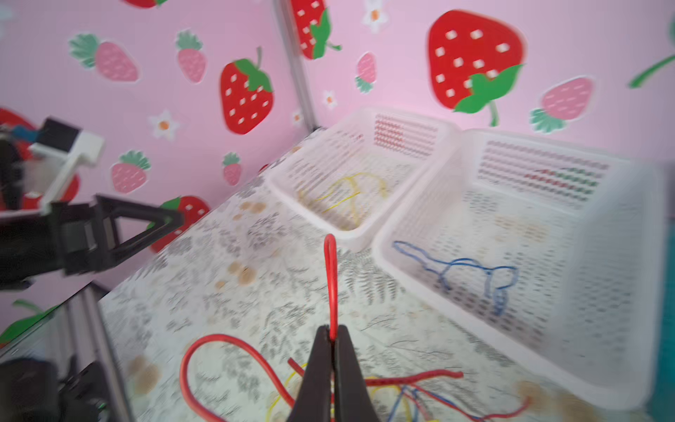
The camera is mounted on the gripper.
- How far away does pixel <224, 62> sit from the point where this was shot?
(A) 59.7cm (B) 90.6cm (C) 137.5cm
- A
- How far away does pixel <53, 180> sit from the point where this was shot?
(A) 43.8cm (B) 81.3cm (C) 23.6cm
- C
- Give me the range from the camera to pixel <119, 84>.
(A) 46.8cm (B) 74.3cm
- A
